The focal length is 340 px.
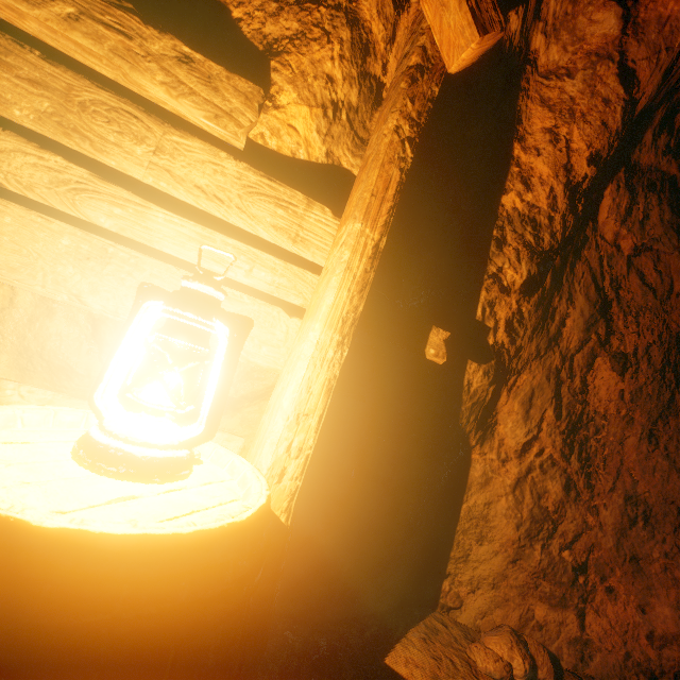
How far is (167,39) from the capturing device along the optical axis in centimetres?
122

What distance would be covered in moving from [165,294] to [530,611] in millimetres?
3201

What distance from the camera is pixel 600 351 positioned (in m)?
2.63

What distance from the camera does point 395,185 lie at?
4.19 feet

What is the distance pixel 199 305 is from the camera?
0.73 meters

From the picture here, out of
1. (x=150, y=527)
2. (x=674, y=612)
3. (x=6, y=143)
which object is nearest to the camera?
(x=150, y=527)

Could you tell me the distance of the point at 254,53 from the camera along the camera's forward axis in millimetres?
1455

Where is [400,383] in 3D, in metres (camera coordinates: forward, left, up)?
(1.99, -0.35, -0.25)

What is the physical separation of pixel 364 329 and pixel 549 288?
5.05ft

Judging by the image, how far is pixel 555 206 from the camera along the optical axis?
211cm

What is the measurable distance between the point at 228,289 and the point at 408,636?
2318 mm

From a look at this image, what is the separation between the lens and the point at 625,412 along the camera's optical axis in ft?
8.91

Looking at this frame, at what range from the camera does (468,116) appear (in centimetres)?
174

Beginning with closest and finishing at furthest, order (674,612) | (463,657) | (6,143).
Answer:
1. (6,143)
2. (463,657)
3. (674,612)

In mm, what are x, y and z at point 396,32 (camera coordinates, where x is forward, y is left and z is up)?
(1598, -267, 1445)

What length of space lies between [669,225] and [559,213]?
1.46m

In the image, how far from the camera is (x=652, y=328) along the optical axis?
2.69 metres

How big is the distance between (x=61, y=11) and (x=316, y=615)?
288 cm

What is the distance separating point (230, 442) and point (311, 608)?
53.1 inches

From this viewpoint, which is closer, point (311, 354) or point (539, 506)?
point (311, 354)

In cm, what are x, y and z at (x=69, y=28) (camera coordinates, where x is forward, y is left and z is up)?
(112, 89, 102)

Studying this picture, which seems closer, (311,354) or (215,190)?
(311,354)
